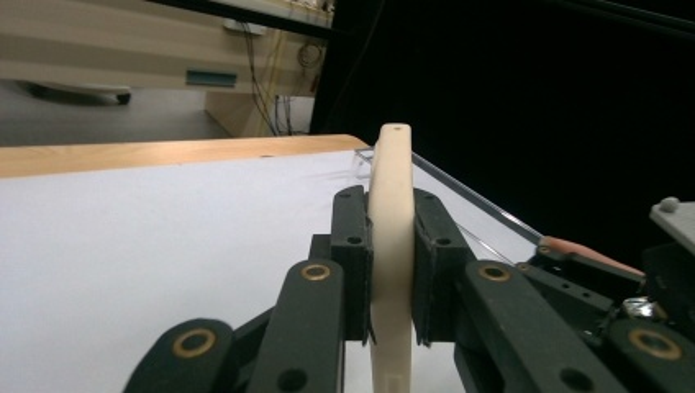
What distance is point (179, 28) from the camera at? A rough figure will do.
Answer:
It's about 1.3 m away.
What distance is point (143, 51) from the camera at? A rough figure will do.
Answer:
It's about 1.2 m away.
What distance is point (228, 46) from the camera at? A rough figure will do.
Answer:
It's about 1.4 m away.
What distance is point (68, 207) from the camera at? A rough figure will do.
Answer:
It's about 0.3 m away.
